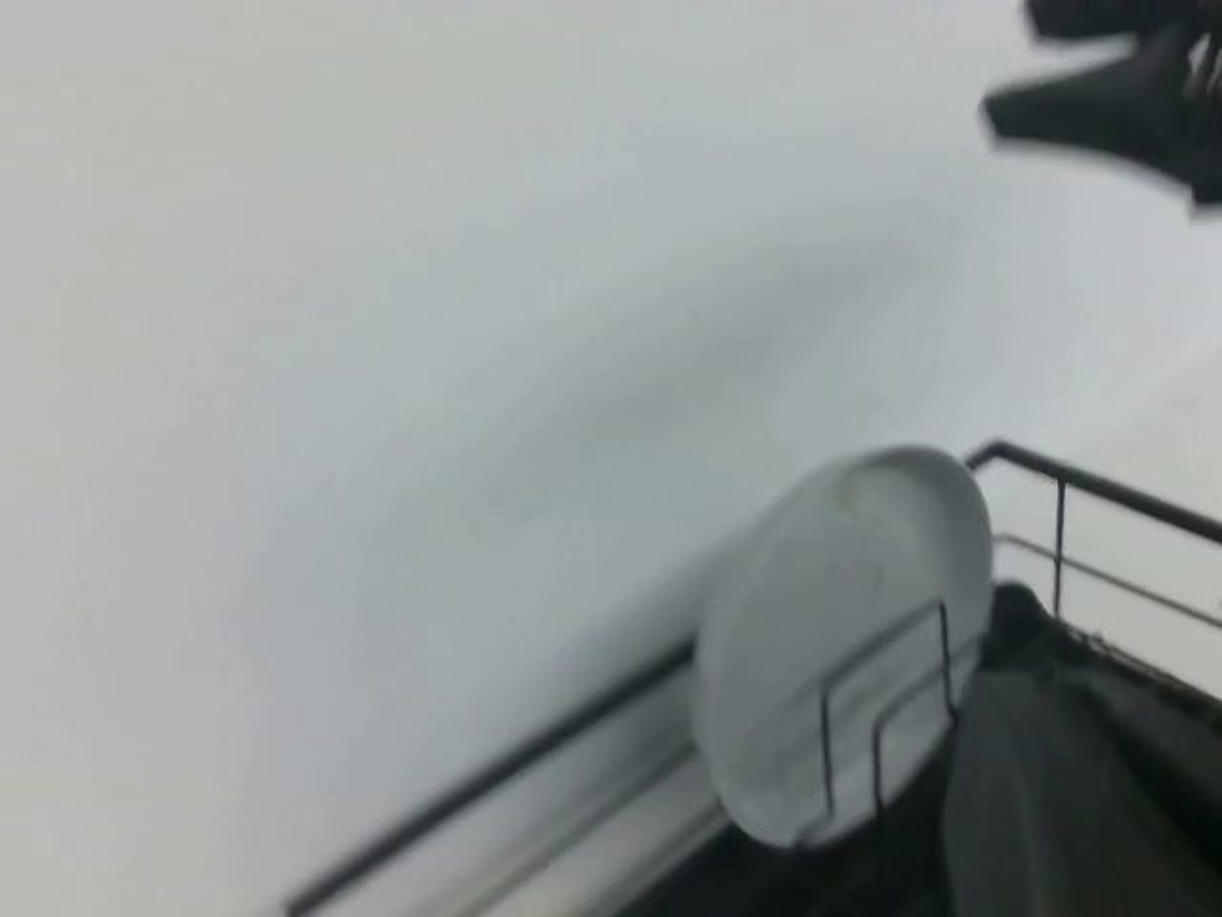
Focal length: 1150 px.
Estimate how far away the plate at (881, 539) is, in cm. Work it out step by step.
True span: about 17.9 cm
Edges: (726, 811), (942, 453)
Span in pixels = sqrt((942 - 726)^2 + (811 - 453)^2) = 418 px
Distance = focal length * true span / span in pixels = 1150 * 17.9 / 418 = 49.2 cm
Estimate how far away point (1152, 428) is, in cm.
82.1
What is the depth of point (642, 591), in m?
0.567
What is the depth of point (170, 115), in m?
0.369
